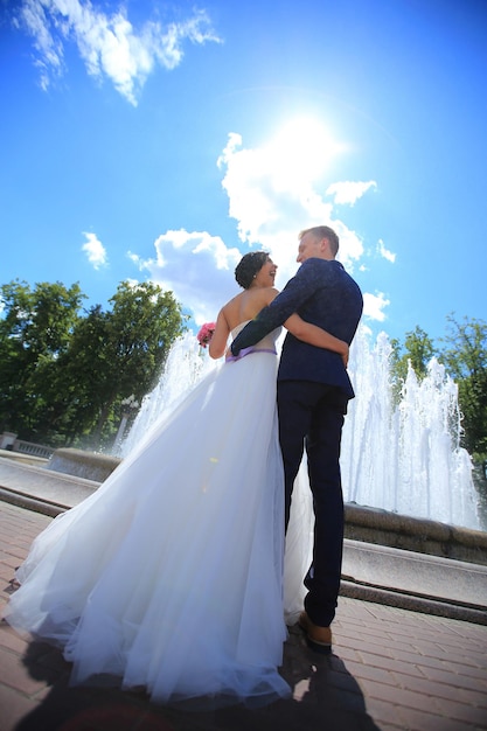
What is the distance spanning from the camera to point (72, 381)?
80.1 ft

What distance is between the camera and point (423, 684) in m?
1.75

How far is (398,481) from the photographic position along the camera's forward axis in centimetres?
1157

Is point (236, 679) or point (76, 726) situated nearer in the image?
point (76, 726)

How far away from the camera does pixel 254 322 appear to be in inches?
85.4

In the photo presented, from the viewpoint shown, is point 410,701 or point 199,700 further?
point 410,701

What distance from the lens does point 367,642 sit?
2250 mm

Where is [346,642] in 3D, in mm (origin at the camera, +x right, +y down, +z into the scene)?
(617, 1664, 2188)

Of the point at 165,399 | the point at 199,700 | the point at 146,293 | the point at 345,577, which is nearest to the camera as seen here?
the point at 199,700

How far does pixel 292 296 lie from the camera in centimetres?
212

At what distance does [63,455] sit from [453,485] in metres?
12.9

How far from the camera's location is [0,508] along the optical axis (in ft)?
13.5

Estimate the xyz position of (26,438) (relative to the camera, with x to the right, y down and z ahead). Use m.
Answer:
(-20.76, 6.98, 34.84)

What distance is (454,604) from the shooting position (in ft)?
11.5

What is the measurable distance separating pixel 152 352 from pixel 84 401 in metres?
5.72

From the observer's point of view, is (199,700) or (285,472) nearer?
(199,700)

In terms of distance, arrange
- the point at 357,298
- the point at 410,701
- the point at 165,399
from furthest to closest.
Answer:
1. the point at 165,399
2. the point at 357,298
3. the point at 410,701

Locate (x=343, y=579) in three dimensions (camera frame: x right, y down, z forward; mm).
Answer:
(988, 2109, 3588)

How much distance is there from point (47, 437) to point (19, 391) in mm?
7861

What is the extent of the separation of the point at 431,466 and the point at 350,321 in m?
12.3

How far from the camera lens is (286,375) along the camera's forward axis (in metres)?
2.09

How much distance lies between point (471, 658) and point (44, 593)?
8.33ft

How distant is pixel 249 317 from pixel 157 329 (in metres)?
24.7
